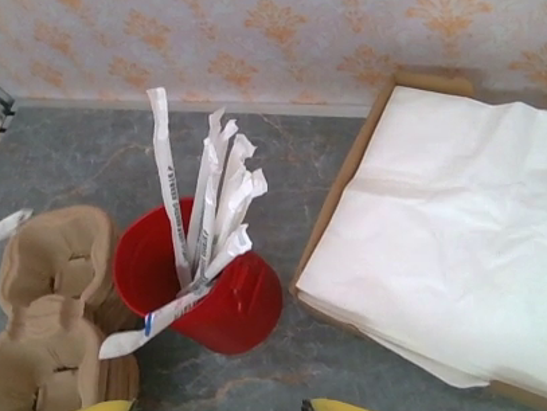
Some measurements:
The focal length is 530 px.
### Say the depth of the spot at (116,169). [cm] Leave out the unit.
59.7

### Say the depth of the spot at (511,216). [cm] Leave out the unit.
37.9

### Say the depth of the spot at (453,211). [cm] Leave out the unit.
39.4

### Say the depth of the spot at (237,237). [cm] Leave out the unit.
27.0

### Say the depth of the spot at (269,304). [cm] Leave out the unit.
42.0

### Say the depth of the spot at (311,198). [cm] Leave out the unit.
49.1

